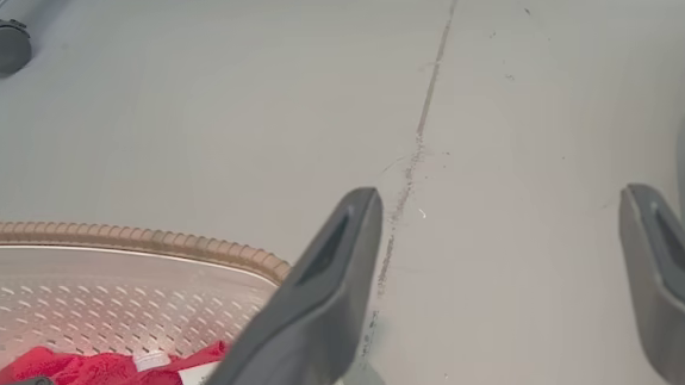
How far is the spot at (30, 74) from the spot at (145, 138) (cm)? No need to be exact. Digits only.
19
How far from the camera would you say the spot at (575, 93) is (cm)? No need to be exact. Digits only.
50
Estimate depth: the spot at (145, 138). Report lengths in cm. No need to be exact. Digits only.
60
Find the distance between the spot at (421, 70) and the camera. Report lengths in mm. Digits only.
559
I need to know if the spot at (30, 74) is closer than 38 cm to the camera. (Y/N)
N
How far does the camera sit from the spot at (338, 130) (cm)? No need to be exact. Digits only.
54
